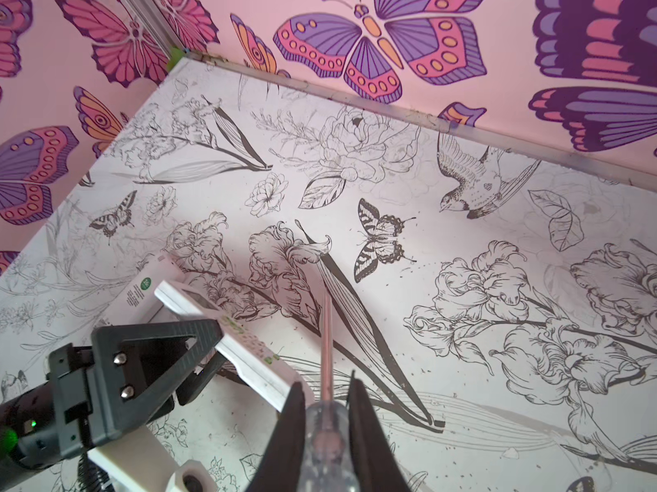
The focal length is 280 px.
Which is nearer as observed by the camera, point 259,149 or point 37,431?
point 37,431

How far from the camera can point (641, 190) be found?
10.72 inches

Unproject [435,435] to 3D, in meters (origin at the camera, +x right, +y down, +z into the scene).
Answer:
(0.092, 0.154, 0.245)

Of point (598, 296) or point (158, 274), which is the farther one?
point (158, 274)

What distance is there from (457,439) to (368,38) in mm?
410

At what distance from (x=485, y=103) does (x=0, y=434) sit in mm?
509

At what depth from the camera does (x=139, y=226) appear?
415 mm

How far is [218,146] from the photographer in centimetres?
43.3

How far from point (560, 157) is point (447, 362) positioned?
24.5 centimetres

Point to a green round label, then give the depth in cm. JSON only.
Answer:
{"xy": [146, 283], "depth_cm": 35.3}

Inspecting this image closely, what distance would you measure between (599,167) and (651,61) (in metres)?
0.098

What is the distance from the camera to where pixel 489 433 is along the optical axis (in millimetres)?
237

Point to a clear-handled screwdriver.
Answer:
[326,438]

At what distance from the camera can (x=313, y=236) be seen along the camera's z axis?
339 millimetres

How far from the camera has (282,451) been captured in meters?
0.063

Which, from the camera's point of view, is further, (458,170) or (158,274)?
(158,274)

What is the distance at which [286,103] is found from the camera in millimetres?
430

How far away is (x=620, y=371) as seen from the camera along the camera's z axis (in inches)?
9.08

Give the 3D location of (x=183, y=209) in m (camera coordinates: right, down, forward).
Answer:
(-0.213, -0.050, 0.405)
